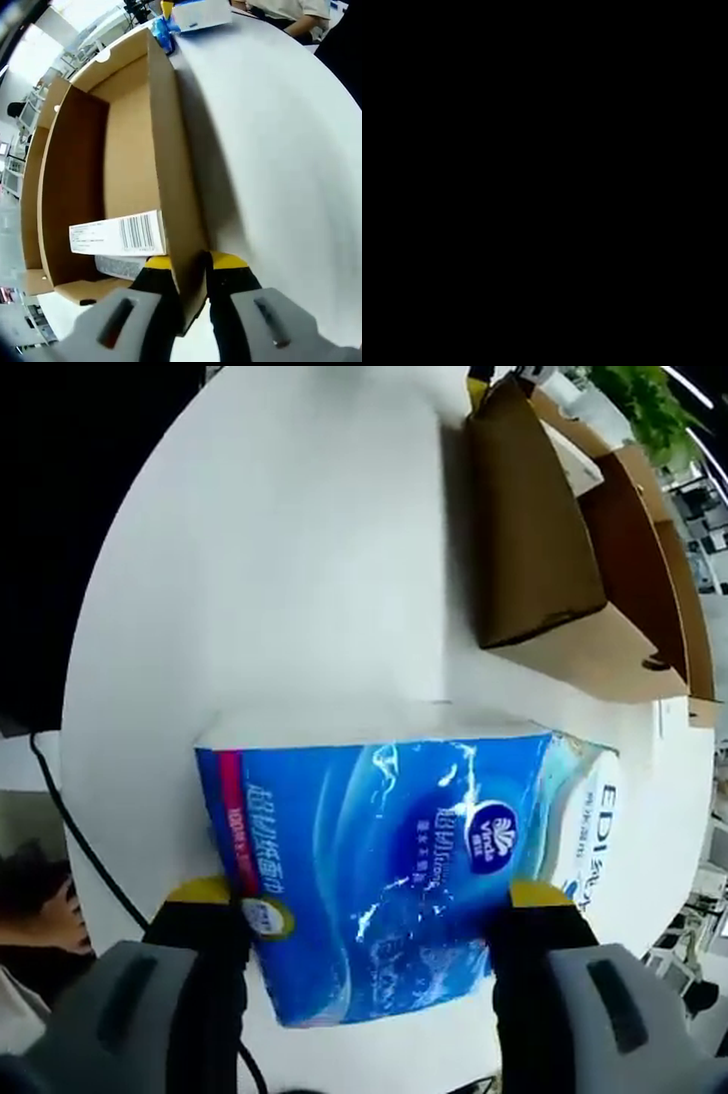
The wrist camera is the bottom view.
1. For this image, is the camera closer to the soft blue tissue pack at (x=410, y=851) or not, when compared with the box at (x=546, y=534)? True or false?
True
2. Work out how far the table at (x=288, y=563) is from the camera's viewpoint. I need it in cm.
14.9 cm
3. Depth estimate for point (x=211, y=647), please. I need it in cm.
13.8 cm
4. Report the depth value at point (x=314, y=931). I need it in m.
0.073 m
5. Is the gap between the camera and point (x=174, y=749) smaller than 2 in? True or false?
False
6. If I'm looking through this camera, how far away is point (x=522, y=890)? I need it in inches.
3.5 in
